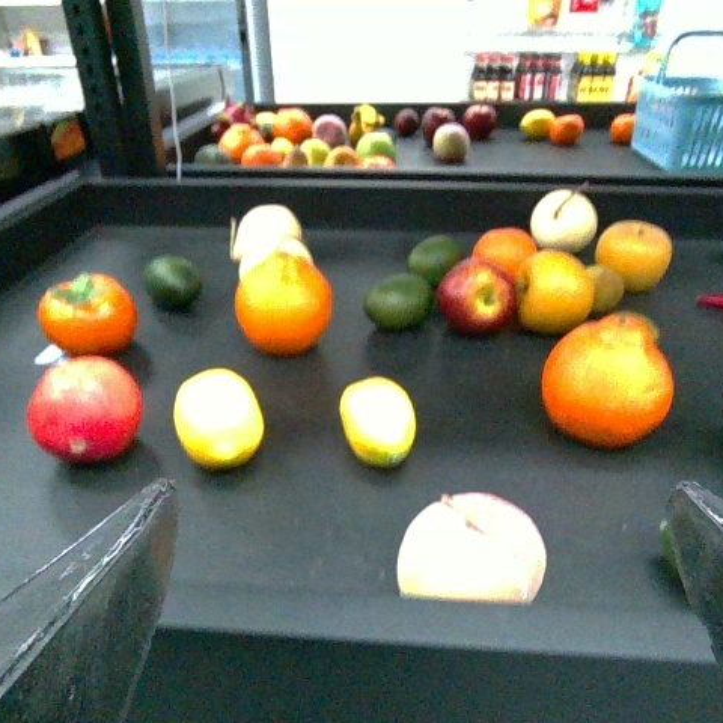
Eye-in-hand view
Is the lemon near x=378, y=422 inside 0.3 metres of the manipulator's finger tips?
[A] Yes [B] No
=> B
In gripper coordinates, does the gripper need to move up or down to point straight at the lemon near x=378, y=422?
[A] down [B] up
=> A
